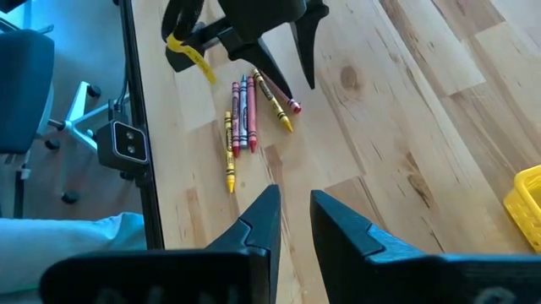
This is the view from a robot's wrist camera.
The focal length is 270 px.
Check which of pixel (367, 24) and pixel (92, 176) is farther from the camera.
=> pixel (92, 176)
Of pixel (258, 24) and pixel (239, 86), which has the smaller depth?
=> pixel (258, 24)
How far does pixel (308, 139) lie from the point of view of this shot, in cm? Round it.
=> around 28 cm
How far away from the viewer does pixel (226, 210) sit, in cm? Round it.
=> around 29 cm
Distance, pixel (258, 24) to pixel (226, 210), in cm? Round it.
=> around 19 cm
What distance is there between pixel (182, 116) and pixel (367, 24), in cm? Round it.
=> around 24 cm
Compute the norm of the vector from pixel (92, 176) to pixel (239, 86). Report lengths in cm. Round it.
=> around 145 cm
